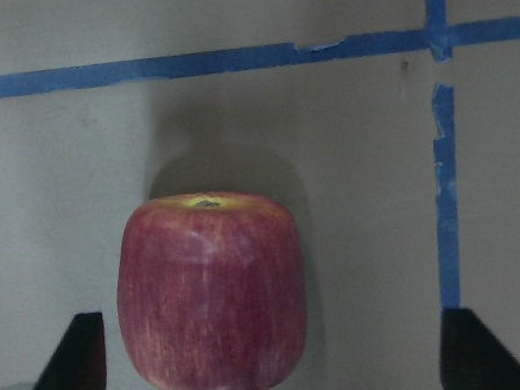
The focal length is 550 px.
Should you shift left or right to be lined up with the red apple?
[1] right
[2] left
2

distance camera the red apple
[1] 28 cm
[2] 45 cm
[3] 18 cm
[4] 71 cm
3

